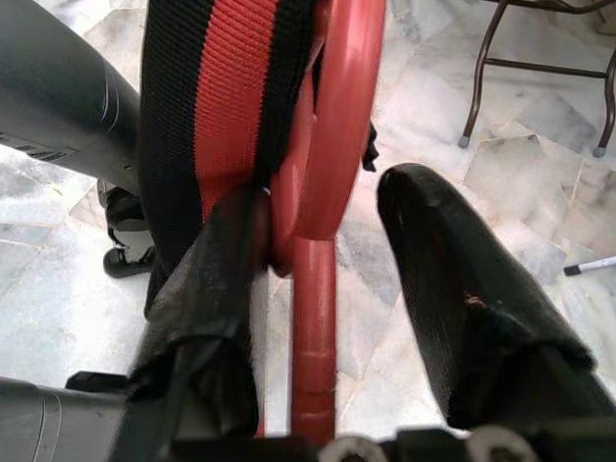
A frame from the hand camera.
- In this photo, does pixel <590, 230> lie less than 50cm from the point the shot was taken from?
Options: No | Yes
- No
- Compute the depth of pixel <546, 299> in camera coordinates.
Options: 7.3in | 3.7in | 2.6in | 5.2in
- 2.6in
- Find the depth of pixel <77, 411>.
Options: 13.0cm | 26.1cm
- 26.1cm
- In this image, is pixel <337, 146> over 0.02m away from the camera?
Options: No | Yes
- Yes
